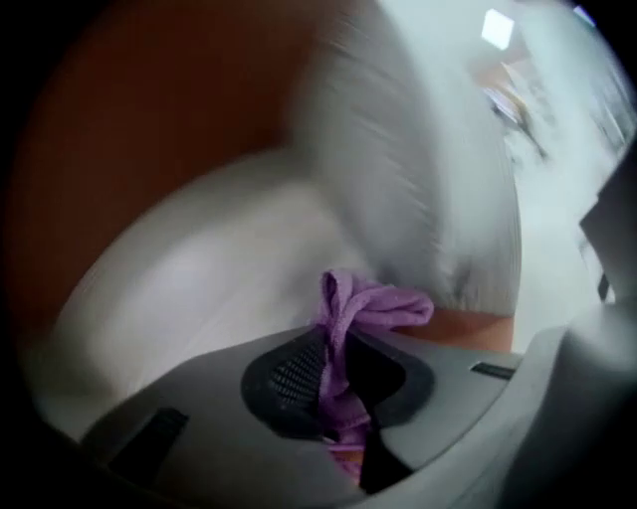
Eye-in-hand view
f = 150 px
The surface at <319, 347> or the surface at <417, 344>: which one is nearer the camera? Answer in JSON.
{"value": "surface at <417, 344>"}
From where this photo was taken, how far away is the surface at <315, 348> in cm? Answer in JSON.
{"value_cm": 8.6}
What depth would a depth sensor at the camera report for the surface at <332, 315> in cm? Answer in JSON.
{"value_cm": 10.3}
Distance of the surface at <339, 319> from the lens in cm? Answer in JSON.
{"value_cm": 9.8}
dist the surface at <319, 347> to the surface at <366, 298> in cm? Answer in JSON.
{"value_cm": 4.7}
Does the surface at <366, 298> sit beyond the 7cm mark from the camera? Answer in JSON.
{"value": true}
